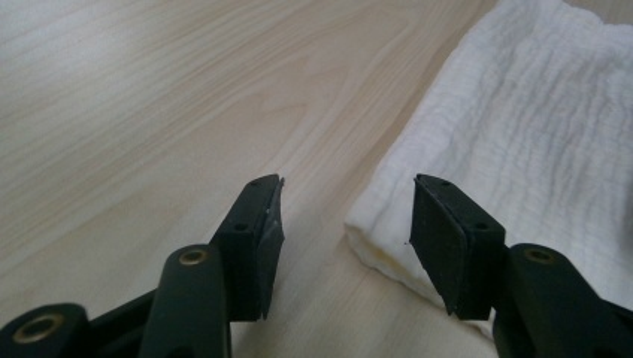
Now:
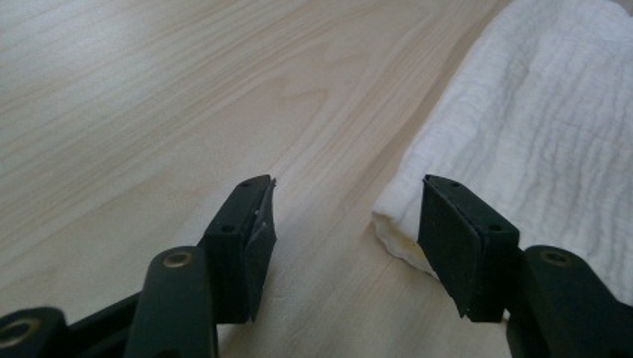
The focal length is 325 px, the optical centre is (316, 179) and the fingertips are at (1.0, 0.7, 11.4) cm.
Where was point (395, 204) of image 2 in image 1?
[365, 216]
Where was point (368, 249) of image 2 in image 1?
[342, 260]
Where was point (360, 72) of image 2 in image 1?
[339, 85]
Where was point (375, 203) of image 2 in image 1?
[347, 216]
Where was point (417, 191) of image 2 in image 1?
[387, 202]
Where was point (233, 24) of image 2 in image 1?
[215, 40]
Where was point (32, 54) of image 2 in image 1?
[33, 65]
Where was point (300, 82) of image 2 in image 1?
[279, 97]
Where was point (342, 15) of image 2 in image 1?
[322, 29]
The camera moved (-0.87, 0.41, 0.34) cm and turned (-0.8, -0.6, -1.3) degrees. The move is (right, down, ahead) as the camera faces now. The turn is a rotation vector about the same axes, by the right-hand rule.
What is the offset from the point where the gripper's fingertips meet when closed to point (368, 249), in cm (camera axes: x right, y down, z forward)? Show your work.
Same point in image 1: (342, 260)
Lens distortion: small
With the camera's turn undone = (342, 260) rotated by (0.8, 0.6, 1.3) degrees = (344, 256)
Parallax in x = 344 - 368 = -24 px
Pixels from centre = 344 - 316 = 28 px
Depth = (focal length × move right - pixels from centre × move ahead) / parallax = (325 × (-0.87) - 28 × 0.34) / (-24) = (-282.75 - 9.52) / (-24) = -292.27 / (-24) = 12.2 cm
Right of the camera = (x - centre x) × depth / focal length = (368 - 316) × 12.2 / 325 = 2.0 cm
Down from the camera = (y - centre y) × depth / focal length = (249 - 179) × 12.2 / 325 = 2.6 cm
From the fingertips = (right, down, depth) - fingertips = (2.0, 2.6, 12.2) - (1.0, 0.7, 11.4) = (1.0, 1.9, 0.8) cm
Between the fingers? no
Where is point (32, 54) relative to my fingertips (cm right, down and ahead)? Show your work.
Same point in image 1: (33, 65)
Lens distortion: small
With the camera's turn undone = (33, 65) rotated by (0.8, 0.6, 1.3) degrees = (40, 55)
Parallax in x = 40 - 32 = 8 px, too small to triangulate
Estimated depth ≈ 14.8 cm
Right of the camera ≈ -13.1 cm
Down from the camera ≈ -5.8 cm
From the fingertips = (right, down, depth) - fingertips = (-13.1, -5.8, 14.8) - (1.0, 0.7, 11.4) = (-14.1, -6.5, 3.4) cm
Between the fingers? no
